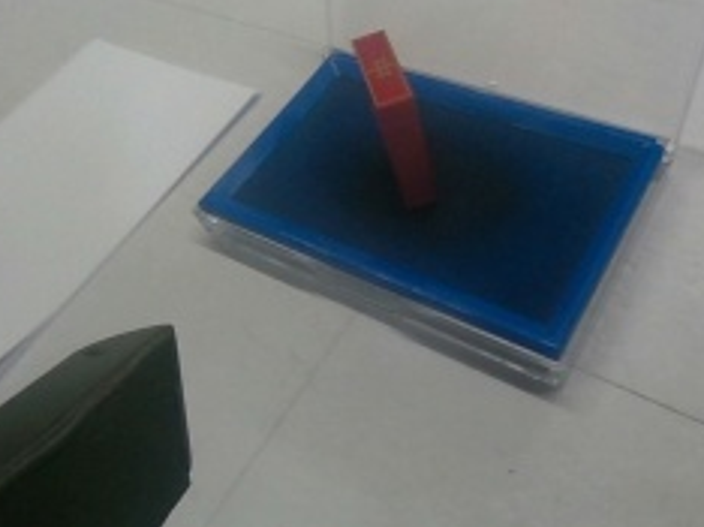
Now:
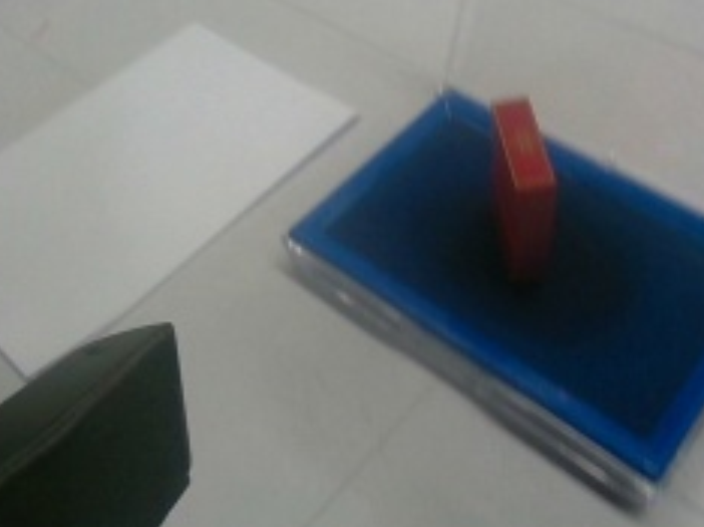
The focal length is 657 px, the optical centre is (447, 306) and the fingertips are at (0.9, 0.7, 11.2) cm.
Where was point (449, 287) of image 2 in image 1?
[352, 224]
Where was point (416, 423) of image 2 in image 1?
[340, 353]
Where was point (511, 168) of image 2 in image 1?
[373, 94]
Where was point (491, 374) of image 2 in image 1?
[401, 296]
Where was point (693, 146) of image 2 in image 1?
[567, 59]
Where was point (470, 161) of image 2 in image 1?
[360, 109]
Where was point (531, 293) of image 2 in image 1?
[428, 216]
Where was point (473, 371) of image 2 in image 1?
[385, 297]
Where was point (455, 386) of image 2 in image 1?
[371, 314]
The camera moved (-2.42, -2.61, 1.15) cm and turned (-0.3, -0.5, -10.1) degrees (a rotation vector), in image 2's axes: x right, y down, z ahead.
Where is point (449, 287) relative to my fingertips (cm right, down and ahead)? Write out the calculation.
Match in image 1: (352, 224)
Lens distortion: small
With the camera's turn undone = (352, 224) rotated by (0.3, 0.5, 10.1) degrees = (374, 206)
Parallax in y = 206 - 287 = -81 px
Pixels from centre = 206 - 306 = -100 px
Depth = (focal length × move down - pixels from centre × move ahead) / parallax = (657 × (-2.61) - (-100) × 1.15) / (-81) = (-1714.77 - (-115)) / (-81) = -1599.77 / (-81) = 19.8 cm
Right of the camera = (x - centre x) × depth / focal length = (449 - 447) × 19.8 / 657 = 0.1 cm
Down from the camera = (y - centre y) × depth / focal length = (287 - 306) × 19.8 / 657 = -0.6 cm
Offset = (right, down, depth) - fingertips = (0.1, -0.6, 19.8) - (0.9, 0.7, 11.2) = (-0.8, -1.3, 8.6) cm
If I closed now, would that point be between the fingertips? no
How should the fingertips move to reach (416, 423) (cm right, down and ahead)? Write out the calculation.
Match in image 1: (340, 353)
Lens distortion: small
With the camera's turn undone = (340, 353) rotated by (0.3, 0.5, 10.1) degrees = (340, 331)
Parallax in y = 331 - 423 = -92 px
Pixels from centre = 331 - 306 = 25 px
Depth = (focal length × move down - pixels from centre × move ahead) / parallax = (657 × (-2.61) - 25 × 1.15) / (-92) = (-1714.77 - 28.75) / (-92) = -1743.52 / (-92) = 19.0 cm
Right of the camera = (x - centre x) × depth / focal length = (416 - 447) × 19.0 / 657 = -0.9 cm
Down from the camera = (y - centre y) × depth / focal length = (423 - 306) × 19.0 / 657 = 3.4 cm
Offset = (right, down, depth) - fingertips = (-0.9, 3.4, 19.0) - (0.9, 0.7, 11.2) = (-1.8, 2.7, 7.8) cm
If I closed now, would that point be between the fingertips? no
